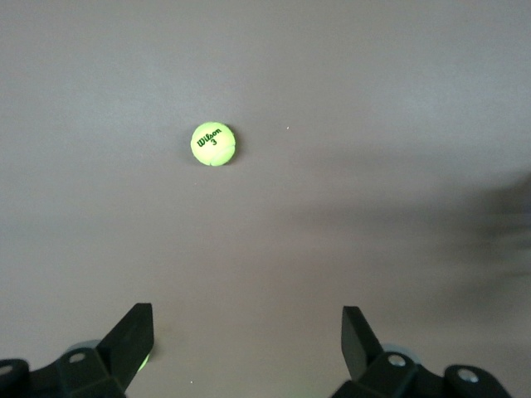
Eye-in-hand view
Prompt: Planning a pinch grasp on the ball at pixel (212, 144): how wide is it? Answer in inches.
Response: 2.6

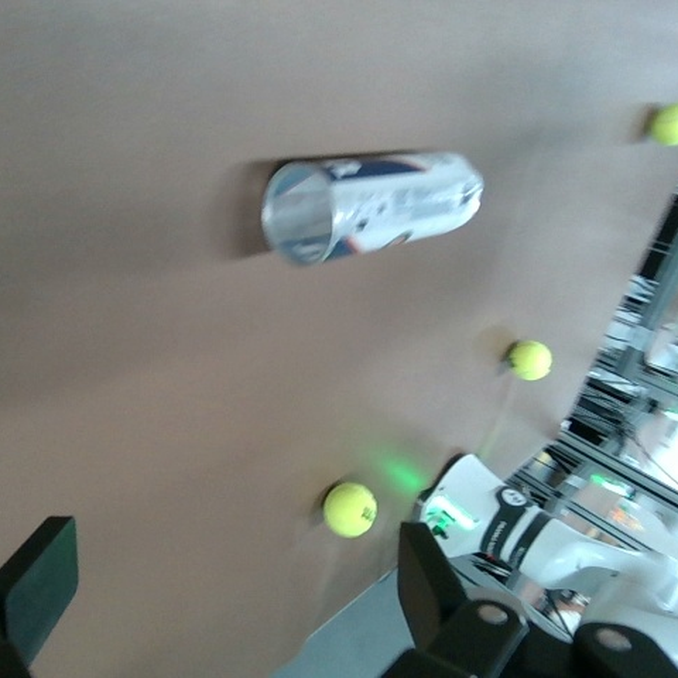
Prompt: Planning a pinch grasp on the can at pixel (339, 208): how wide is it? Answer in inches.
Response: 2.7

